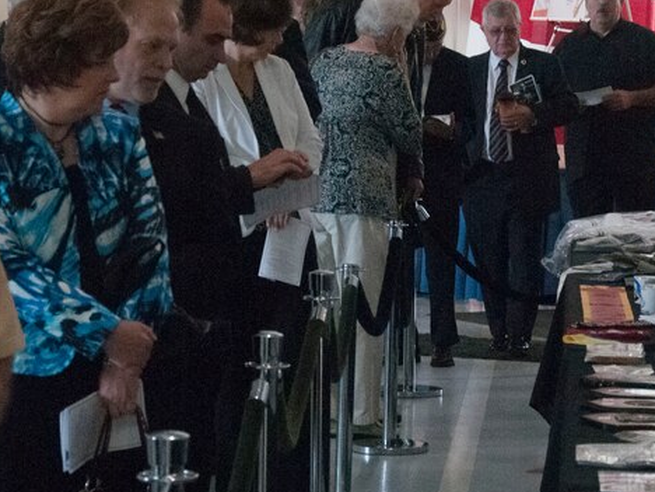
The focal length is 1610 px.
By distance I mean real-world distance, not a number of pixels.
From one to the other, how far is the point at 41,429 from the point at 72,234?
300mm

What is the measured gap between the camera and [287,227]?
4109 millimetres

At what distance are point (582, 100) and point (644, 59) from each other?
0.36 metres

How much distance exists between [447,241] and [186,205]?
9.70ft

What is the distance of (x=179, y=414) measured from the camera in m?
2.97

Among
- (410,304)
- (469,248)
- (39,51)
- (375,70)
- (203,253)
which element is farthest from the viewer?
(469,248)

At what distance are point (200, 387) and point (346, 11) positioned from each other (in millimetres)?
2601

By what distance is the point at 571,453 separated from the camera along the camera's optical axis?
2.72 m

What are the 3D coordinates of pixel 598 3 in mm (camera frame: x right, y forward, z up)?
(1183, 6978, 1059)

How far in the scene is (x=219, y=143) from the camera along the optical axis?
3312mm

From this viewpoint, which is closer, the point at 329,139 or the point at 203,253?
the point at 203,253

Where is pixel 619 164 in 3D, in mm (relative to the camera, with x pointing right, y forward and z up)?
(1276, 6993, 355)

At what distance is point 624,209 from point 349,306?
3.39 m

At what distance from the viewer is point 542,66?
6792mm

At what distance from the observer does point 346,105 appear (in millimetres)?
5015

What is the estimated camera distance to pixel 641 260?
4984 millimetres

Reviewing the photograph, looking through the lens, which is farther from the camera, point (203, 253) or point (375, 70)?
point (375, 70)

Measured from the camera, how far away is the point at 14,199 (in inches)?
94.8

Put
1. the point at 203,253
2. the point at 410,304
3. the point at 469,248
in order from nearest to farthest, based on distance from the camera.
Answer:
the point at 203,253 → the point at 410,304 → the point at 469,248

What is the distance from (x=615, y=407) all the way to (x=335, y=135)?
221cm

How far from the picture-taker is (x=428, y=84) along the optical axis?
6.50m

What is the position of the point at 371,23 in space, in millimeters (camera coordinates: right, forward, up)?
(136, 4970, 688)
